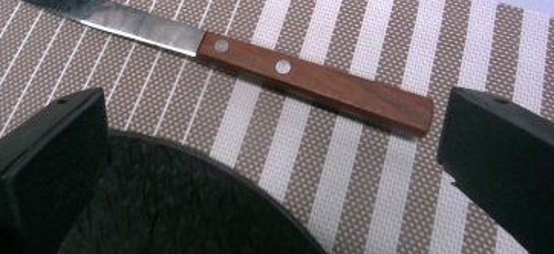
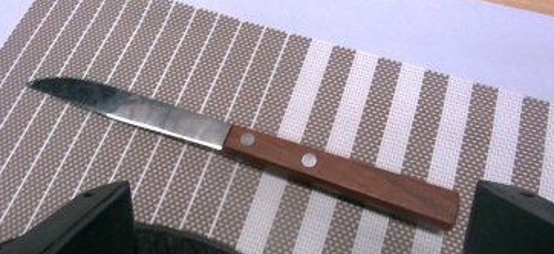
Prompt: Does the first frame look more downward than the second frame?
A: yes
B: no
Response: A: yes

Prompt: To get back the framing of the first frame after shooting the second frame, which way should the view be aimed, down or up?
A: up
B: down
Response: B: down

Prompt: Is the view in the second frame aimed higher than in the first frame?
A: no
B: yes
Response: B: yes

